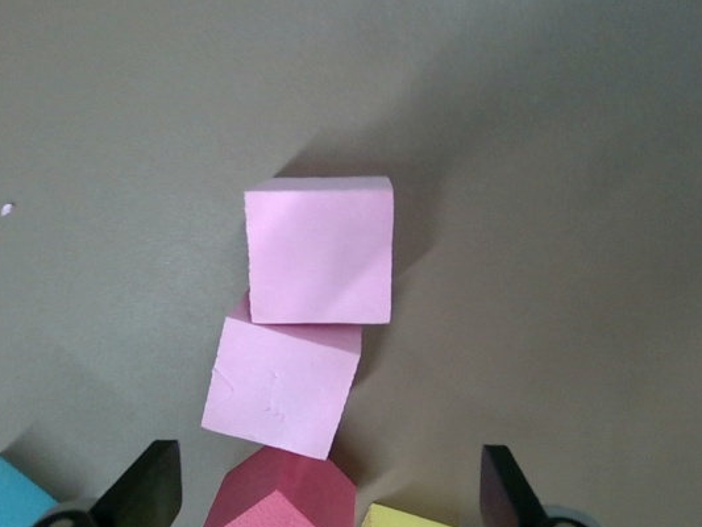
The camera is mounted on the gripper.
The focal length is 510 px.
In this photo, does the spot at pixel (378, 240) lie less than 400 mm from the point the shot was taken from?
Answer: Yes
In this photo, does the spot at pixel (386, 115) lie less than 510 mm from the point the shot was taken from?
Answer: Yes
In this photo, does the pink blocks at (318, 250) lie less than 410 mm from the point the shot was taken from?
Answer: Yes
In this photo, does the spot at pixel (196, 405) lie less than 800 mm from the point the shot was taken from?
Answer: Yes
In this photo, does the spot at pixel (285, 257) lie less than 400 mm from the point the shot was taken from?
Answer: Yes
